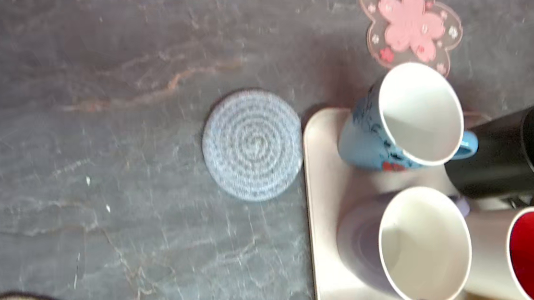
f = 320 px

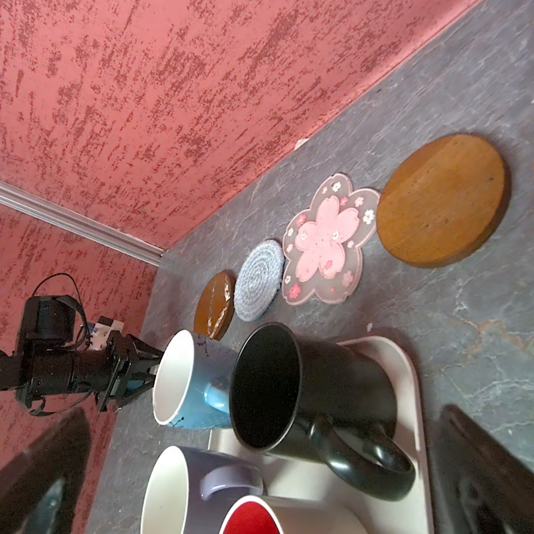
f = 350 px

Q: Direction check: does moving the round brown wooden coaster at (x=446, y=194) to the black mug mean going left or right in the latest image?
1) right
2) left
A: 2
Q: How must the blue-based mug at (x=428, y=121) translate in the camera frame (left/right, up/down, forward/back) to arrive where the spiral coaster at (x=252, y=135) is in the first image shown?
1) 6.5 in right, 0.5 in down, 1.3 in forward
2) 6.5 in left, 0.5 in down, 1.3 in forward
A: 2
